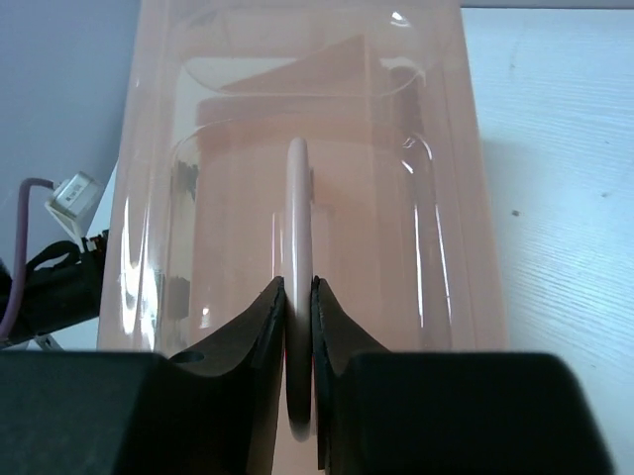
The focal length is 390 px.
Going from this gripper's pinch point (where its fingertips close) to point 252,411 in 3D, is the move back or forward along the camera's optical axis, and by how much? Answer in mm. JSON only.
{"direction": "back", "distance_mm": 79}

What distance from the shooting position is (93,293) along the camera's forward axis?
14.14 inches

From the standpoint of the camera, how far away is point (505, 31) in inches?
16.62

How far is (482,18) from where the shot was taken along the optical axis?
0.44m

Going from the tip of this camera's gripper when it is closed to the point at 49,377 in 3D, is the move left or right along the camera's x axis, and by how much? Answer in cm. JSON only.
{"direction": "left", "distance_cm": 1.6}

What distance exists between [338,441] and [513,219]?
379 mm

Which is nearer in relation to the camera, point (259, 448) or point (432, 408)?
point (432, 408)

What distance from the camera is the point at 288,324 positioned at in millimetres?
124

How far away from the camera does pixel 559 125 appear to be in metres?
0.38

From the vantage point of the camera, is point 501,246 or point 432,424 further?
point 501,246

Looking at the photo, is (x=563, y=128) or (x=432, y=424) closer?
(x=432, y=424)

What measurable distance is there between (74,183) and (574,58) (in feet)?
1.65

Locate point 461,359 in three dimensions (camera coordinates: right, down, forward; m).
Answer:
(0.013, 0.010, 0.034)

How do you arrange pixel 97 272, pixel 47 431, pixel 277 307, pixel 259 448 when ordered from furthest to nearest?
1. pixel 97 272
2. pixel 277 307
3. pixel 259 448
4. pixel 47 431

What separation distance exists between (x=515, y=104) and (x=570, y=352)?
25.1 centimetres

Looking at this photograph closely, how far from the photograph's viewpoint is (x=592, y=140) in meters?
0.36

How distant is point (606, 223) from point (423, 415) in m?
0.40

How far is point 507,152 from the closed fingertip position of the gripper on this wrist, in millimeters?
337

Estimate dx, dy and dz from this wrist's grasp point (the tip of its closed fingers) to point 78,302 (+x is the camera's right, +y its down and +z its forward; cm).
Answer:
(-21.6, 3.8, 20.8)

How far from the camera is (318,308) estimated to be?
11.1cm

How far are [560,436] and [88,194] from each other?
0.42 meters

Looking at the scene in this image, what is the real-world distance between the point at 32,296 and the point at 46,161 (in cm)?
47.3

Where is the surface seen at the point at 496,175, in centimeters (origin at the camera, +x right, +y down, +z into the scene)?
(18.4, -7.0, 39.6)

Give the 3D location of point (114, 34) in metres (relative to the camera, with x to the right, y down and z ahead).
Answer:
(-0.382, -0.394, 0.721)

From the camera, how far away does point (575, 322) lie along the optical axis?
33.6 centimetres

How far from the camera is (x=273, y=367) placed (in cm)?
10.0

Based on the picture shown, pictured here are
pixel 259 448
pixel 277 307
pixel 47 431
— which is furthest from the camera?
pixel 277 307
